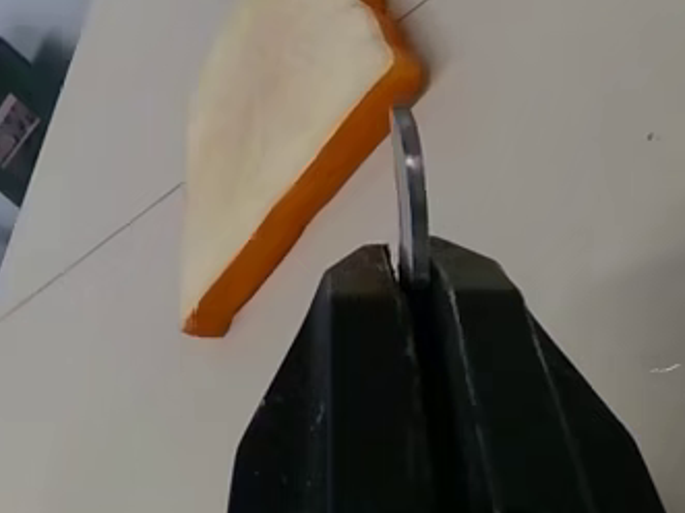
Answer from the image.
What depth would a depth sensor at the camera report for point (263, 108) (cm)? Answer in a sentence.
It's roughly 25.7 centimetres from the lens.
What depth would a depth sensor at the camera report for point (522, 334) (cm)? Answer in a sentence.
It's roughly 7.5 centimetres from the lens.
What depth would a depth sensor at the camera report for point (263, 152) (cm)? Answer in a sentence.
It's roughly 24.6 centimetres from the lens.
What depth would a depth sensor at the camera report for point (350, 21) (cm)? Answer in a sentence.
It's roughly 22.6 centimetres from the lens.
